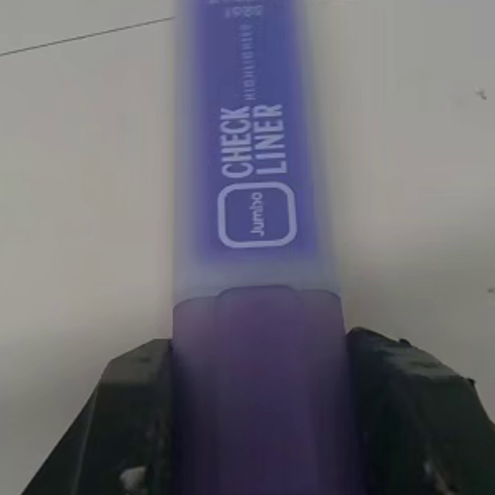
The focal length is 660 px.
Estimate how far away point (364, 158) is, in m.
0.13
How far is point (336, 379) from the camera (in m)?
0.09
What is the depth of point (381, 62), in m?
0.14
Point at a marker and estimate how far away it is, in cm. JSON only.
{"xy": [268, 472], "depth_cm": 8.1}
